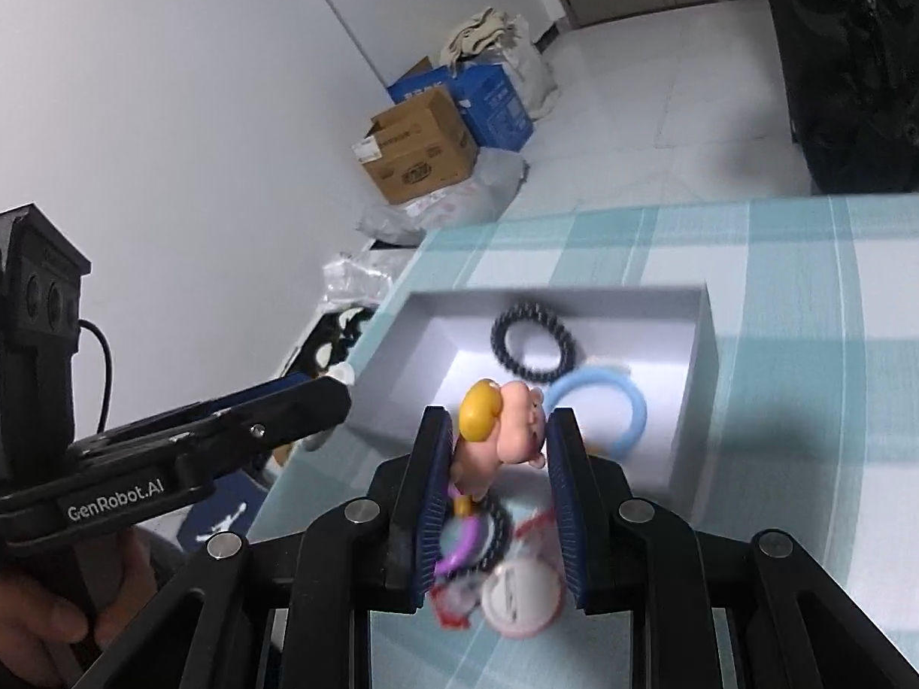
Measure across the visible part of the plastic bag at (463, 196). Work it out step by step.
True size ≈ 46.0 cm
Edges: (381, 239), (526, 165)
Size in pixels = √((526 − 381)² + (239 − 165)²) = 163 px
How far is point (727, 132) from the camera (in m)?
1.064
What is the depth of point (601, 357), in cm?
25.9
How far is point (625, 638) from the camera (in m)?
0.155
